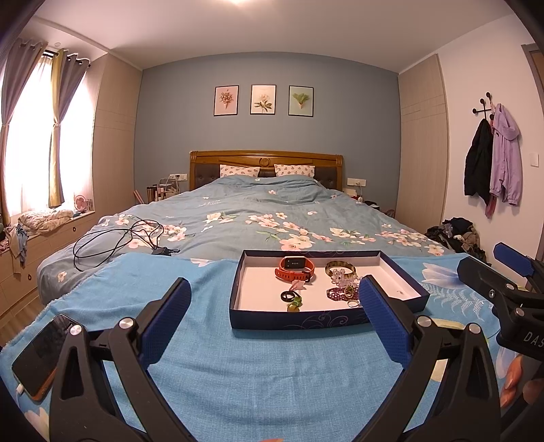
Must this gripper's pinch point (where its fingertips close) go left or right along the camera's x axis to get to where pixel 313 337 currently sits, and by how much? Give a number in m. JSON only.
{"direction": "right", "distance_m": 0.048}

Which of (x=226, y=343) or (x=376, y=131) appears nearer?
(x=226, y=343)

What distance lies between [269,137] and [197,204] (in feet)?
4.703

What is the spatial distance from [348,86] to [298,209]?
76.55 inches

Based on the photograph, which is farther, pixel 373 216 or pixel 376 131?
pixel 376 131

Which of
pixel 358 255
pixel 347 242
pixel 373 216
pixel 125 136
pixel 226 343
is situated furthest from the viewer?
pixel 125 136

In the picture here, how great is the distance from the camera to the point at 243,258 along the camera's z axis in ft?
1.276

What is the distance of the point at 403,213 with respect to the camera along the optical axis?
2.305 meters

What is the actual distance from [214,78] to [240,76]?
0.338 m

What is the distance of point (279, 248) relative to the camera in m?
0.620

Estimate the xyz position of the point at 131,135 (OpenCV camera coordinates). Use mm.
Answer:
(-1929, -1126, 2164)

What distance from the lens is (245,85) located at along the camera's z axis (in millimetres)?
2131

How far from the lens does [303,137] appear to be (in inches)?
90.30

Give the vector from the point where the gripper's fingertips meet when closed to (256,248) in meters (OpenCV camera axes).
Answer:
(-0.053, 0.050, 0.483)

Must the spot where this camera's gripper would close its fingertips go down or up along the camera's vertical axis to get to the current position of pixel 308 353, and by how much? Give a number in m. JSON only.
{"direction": "down", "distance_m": 0.116}

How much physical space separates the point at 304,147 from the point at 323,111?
50.9 centimetres

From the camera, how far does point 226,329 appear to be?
0.231m

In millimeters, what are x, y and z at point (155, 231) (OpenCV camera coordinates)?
(-542, 55, 845)

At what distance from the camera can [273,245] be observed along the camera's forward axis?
2.075 ft

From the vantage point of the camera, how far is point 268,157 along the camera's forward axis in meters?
2.283

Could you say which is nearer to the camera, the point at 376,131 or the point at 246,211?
the point at 246,211

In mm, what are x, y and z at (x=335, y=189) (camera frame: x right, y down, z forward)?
(700, -338, 2330)

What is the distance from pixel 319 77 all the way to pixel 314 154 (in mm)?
1015

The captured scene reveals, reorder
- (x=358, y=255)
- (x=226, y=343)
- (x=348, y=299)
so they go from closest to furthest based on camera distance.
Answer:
(x=226, y=343), (x=348, y=299), (x=358, y=255)

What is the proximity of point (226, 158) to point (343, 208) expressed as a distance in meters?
1.467

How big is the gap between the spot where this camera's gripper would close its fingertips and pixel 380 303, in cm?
6.9

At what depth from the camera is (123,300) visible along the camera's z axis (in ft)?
0.792
